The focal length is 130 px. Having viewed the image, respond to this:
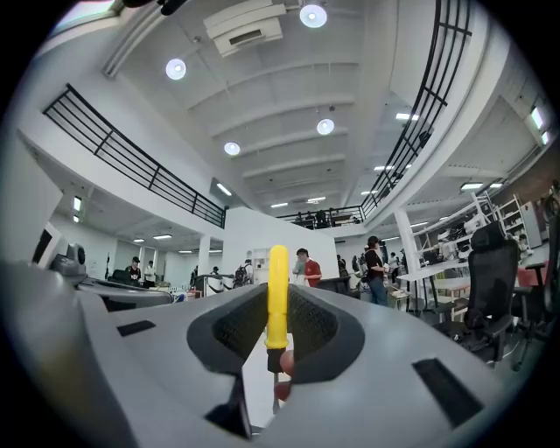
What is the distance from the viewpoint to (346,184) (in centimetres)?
648.6

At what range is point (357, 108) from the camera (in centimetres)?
332.5

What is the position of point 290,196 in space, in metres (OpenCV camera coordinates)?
(0.615, -1.601, 8.239)

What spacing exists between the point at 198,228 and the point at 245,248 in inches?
64.93

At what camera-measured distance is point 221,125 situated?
3.995m

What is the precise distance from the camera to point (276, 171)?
645.4 cm

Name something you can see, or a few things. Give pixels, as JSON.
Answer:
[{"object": "yellow handle", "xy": [277, 293]}]

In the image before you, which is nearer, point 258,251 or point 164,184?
point 164,184

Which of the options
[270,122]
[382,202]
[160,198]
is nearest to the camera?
[160,198]

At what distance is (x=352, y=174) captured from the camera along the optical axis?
5577 millimetres

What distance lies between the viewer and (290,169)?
6298 mm

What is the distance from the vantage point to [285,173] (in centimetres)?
656.8

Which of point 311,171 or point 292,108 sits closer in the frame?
point 292,108

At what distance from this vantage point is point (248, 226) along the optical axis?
4642 millimetres

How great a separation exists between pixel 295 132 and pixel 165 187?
15.910 feet

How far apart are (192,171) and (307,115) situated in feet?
14.639

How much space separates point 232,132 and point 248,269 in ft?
16.175

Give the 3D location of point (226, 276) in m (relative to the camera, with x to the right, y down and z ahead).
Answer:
(-1.609, 1.617, 3.610)
